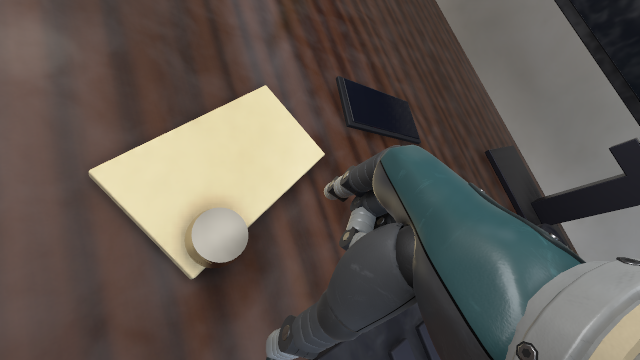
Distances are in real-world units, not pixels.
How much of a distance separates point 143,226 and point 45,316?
7.1cm

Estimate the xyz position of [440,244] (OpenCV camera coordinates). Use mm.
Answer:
(35, 19, 80)

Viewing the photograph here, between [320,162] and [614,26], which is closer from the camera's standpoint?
[320,162]

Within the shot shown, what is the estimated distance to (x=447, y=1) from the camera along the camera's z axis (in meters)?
1.535

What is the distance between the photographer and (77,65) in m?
0.233

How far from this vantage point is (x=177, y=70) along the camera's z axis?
28.5 cm

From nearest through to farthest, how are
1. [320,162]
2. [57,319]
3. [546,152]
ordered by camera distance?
[57,319] < [320,162] < [546,152]

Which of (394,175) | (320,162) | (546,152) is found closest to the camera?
(394,175)

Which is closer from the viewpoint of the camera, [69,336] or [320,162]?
[69,336]

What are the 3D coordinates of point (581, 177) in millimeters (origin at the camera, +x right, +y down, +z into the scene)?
(1145, -11, 1218)

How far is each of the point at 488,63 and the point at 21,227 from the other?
1751 millimetres

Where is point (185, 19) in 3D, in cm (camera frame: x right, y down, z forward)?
(-15.3, -18.2, 31.6)

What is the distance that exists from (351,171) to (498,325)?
12.3 cm

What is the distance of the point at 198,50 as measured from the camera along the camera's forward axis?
1.015ft

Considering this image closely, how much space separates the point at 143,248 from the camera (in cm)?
21.0

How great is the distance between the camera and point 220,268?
23.4 centimetres

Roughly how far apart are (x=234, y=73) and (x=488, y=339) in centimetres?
33.8

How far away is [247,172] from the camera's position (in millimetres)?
273

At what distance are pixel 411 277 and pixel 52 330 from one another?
215 millimetres

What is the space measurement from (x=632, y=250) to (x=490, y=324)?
1.652 metres

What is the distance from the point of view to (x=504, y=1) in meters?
1.340

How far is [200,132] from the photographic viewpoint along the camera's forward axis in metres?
0.261

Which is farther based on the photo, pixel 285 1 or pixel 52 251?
pixel 285 1
